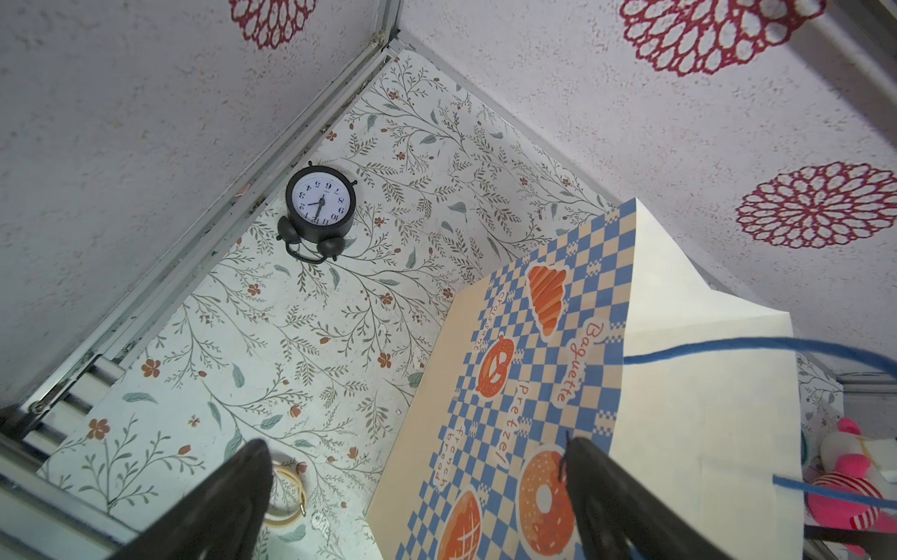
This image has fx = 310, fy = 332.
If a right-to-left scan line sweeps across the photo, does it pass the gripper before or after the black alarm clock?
before
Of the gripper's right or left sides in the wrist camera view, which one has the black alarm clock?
left
